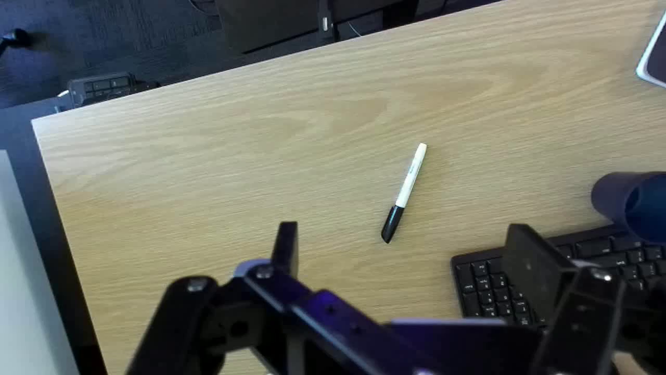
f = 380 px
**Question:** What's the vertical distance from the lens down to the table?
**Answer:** approx. 51.4 cm

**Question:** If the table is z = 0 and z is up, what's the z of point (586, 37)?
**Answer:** approx. 0.0 cm

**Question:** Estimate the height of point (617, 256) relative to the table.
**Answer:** approx. 2.0 cm

